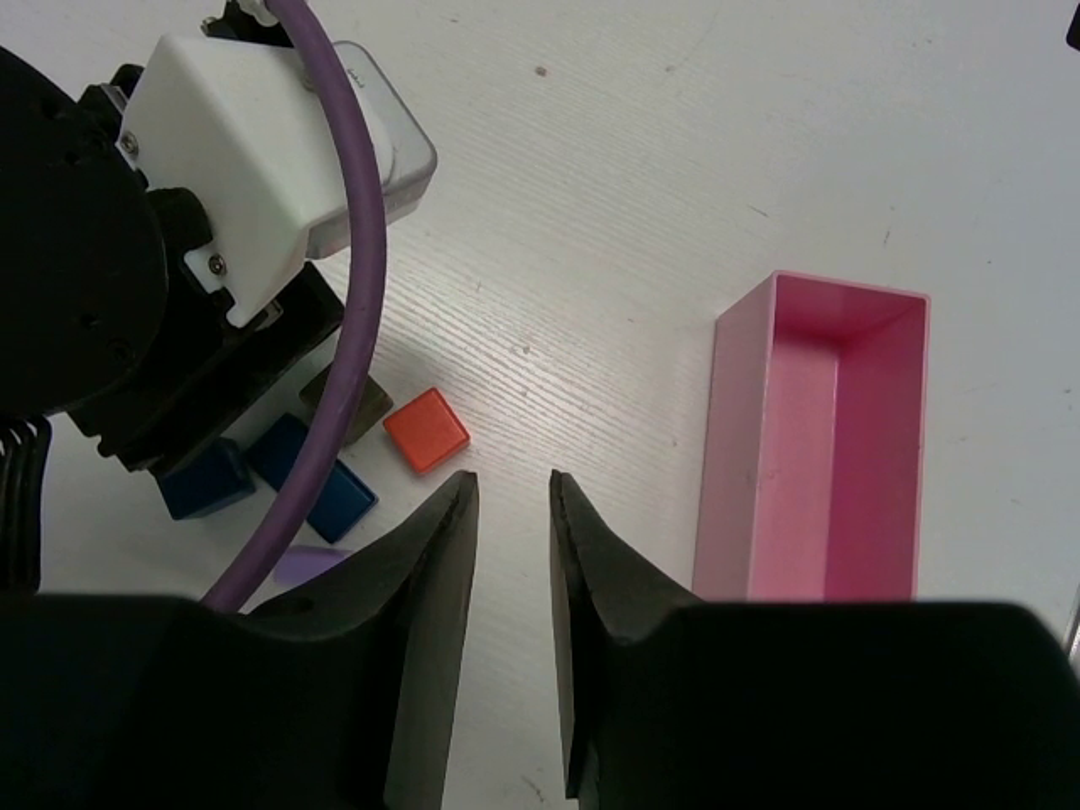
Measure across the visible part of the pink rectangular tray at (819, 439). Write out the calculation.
Real size ≈ 9.6 cm
Edge pixels: (706, 434), (922, 444)
Size in pixels = √((922 - 706)² + (444 - 434)²) = 216 px
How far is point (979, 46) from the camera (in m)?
0.395
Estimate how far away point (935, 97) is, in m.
0.388
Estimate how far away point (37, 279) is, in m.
0.146
